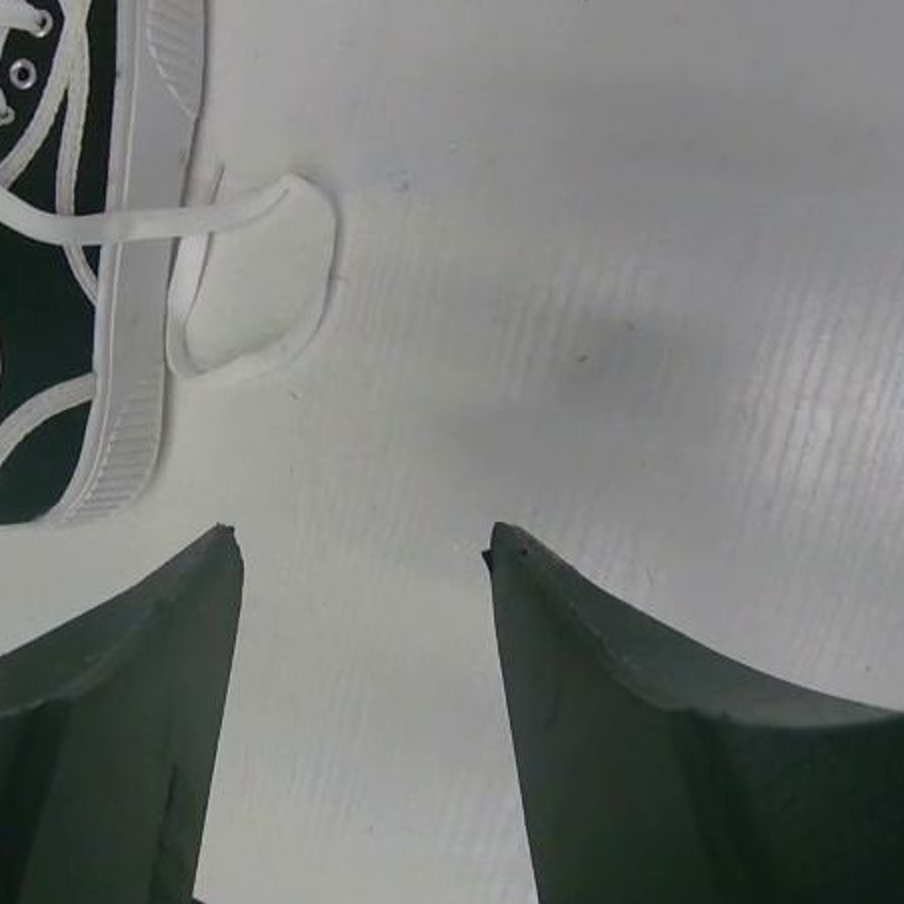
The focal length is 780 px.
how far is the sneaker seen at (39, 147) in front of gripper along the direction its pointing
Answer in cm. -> 13.8 cm.
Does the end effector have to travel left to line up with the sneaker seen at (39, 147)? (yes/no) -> Yes.
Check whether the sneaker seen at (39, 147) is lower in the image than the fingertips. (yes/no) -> No.
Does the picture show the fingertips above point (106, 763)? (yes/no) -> Yes.
